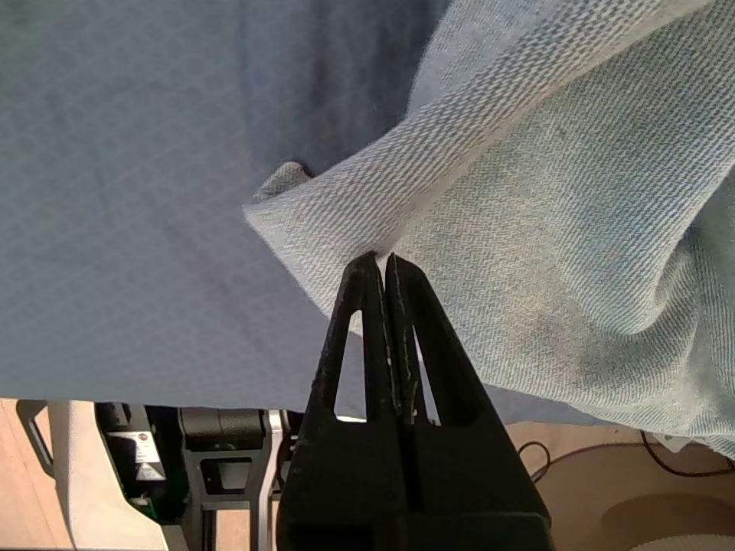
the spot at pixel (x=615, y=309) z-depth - 0.17 metres.
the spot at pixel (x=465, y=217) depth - 0.16 metres.
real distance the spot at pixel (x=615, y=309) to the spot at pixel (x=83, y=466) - 0.82 metres.
